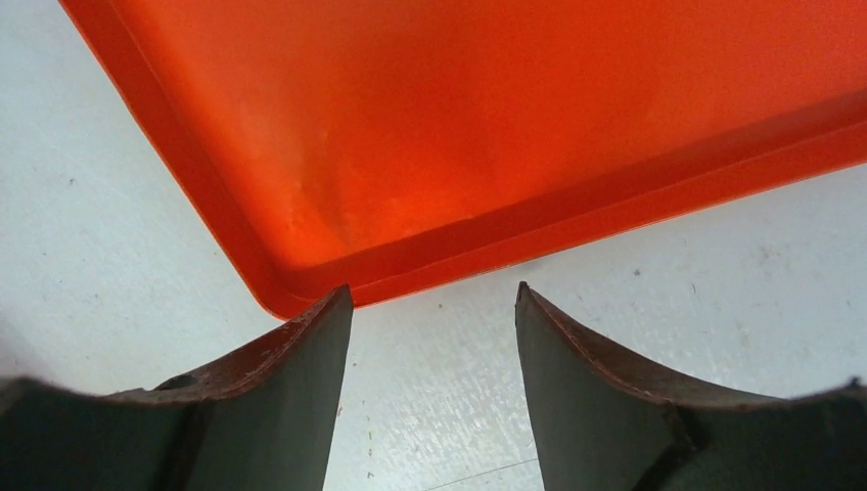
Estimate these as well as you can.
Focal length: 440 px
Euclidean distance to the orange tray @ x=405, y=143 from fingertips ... 2.0 in
